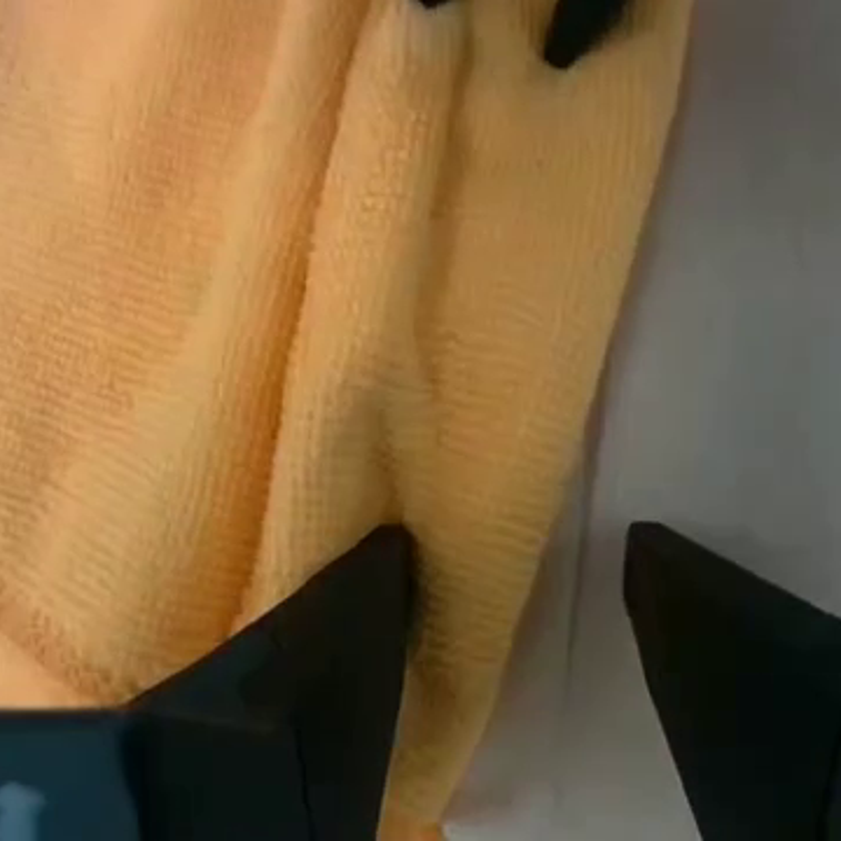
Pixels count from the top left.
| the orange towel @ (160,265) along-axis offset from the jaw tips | 2.1 cm |
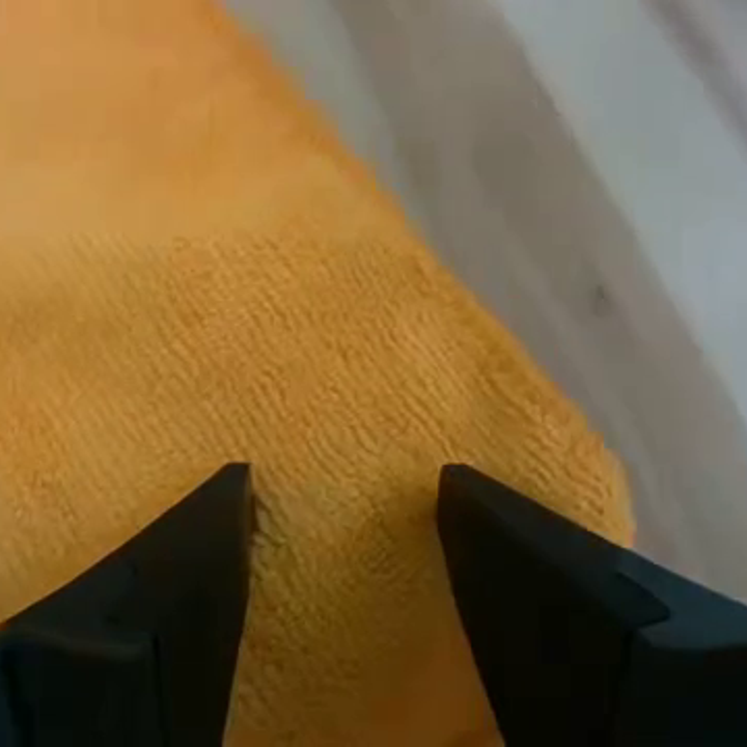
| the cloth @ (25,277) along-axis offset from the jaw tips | 3.3 cm |
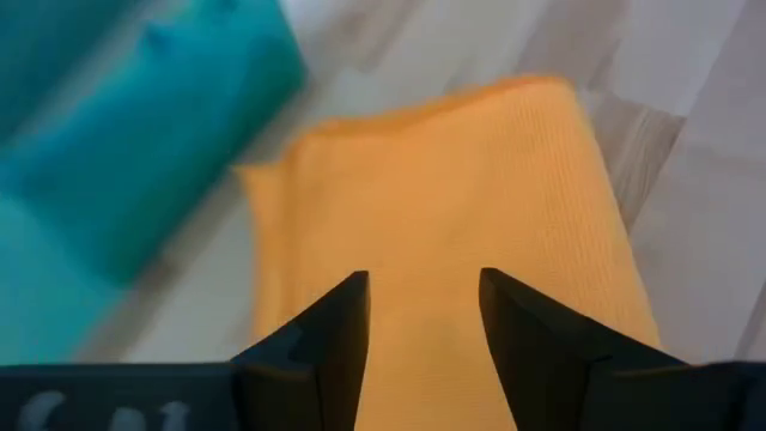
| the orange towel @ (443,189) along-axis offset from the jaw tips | 6.6 cm |
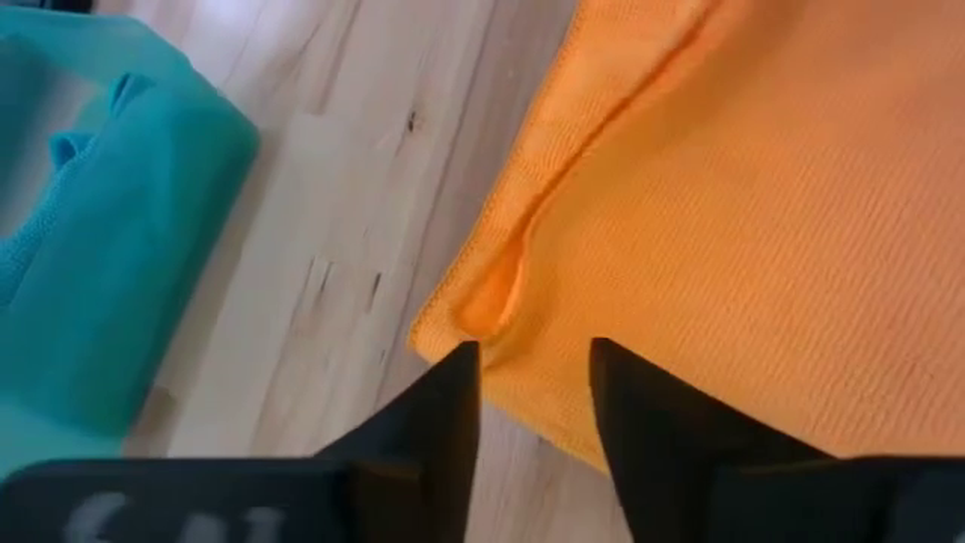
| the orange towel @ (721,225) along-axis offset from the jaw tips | 5.8 cm |
